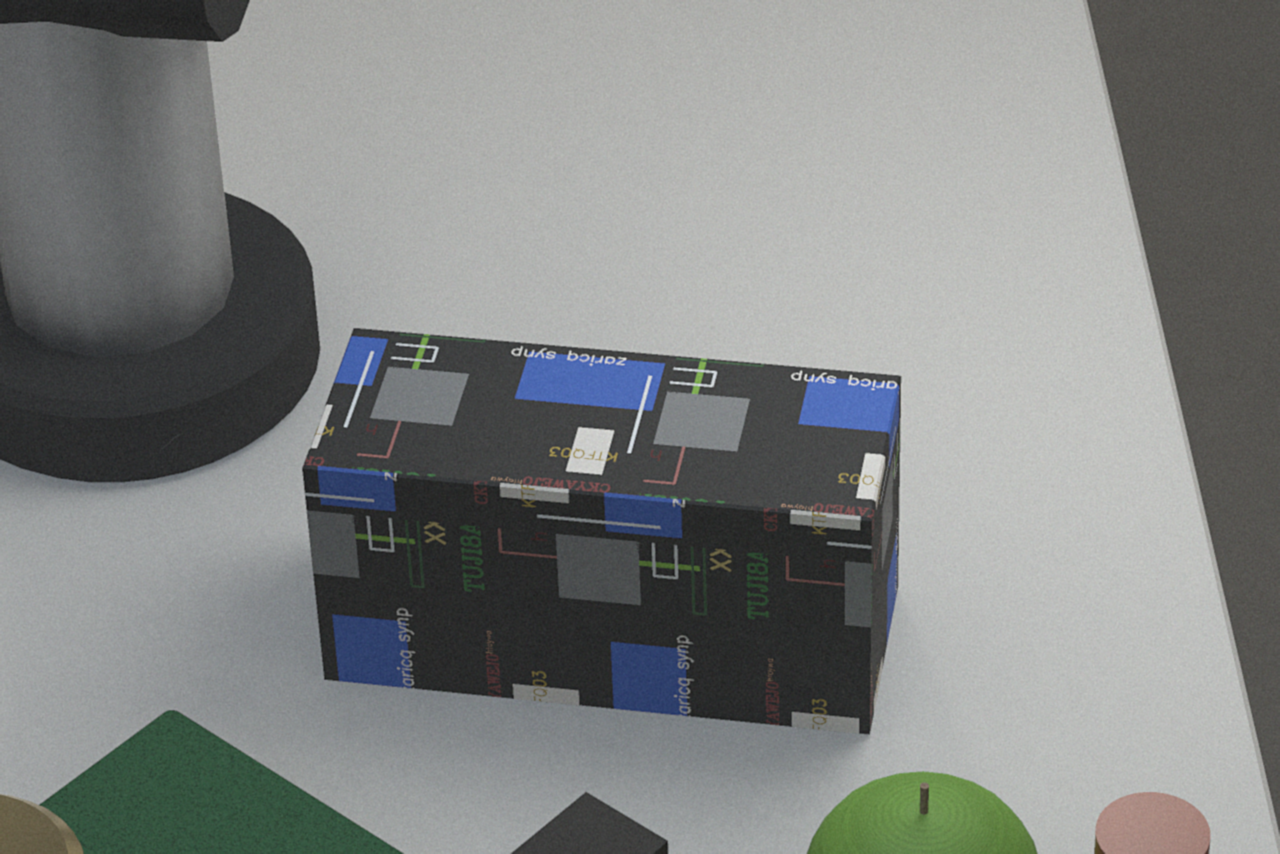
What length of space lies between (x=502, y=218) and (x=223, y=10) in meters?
0.216

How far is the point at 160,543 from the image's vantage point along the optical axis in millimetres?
1359

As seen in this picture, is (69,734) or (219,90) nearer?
(69,734)

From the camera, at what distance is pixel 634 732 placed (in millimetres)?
1284

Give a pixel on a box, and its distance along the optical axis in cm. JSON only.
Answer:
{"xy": [607, 528], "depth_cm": 124.4}

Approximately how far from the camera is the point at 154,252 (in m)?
1.358

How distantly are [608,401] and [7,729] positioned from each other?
0.214 meters

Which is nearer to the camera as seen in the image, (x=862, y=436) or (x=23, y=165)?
(x=862, y=436)

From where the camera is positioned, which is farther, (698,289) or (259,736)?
(698,289)

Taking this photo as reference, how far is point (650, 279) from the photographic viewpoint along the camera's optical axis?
1.460 metres

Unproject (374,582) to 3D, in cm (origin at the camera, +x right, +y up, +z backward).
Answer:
(-8.1, -4.8, -127.5)

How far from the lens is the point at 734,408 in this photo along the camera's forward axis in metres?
1.264

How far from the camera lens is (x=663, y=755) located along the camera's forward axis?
1.276 m

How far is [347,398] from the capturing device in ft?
4.178

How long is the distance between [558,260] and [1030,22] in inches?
8.90

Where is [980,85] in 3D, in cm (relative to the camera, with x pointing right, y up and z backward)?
(12.6, 12.6, -154.5)

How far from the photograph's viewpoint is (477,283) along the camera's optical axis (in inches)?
57.52

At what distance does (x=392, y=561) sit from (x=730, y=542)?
106 mm
